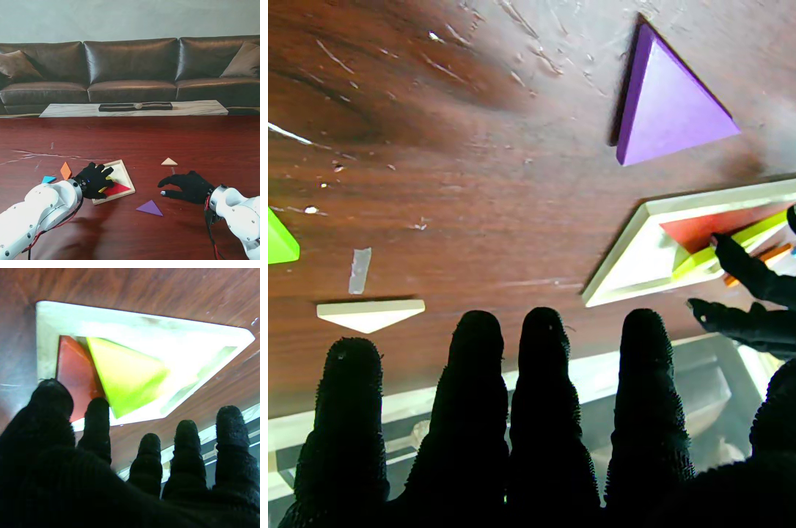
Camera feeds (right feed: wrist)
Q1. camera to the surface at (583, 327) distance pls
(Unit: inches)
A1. about 20.6 in

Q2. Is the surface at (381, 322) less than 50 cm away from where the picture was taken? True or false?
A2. true

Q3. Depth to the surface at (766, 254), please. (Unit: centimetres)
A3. about 45.3 cm

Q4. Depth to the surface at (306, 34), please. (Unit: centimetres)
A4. about 11.6 cm

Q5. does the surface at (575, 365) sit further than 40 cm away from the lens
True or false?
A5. true

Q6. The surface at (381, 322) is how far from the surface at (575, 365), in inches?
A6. about 20.0 in

